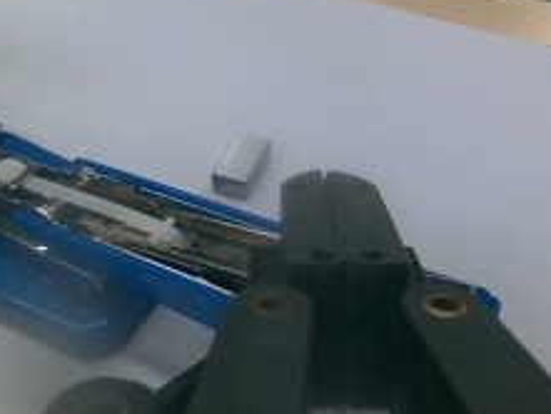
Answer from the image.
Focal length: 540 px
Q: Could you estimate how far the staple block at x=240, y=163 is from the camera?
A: 7.3 in
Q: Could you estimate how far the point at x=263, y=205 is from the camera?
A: 7.1 in
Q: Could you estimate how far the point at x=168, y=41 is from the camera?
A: 10.1 in
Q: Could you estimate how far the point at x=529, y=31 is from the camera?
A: 12.1 in
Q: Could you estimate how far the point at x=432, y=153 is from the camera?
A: 7.8 in
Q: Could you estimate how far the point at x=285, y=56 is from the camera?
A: 9.7 in
